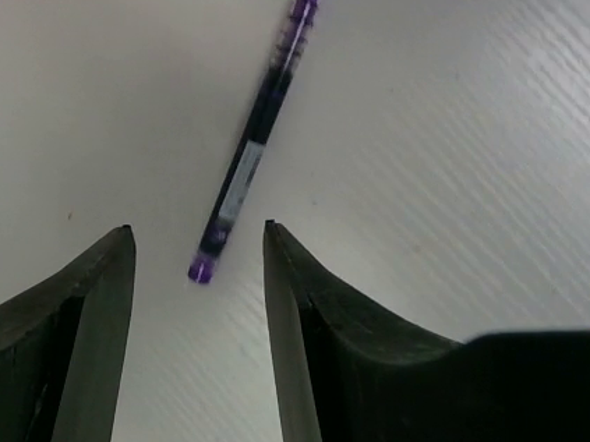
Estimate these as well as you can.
1. Is the pen located at (290, 45) left or right of the gripper, and by how much? (Unit: inches) Leave out the unit. Count right as positive.
+1.2
2. Find the distance between the pen located at (290, 45) and the camera. (Unit: inches) Leave out the unit.
7.6
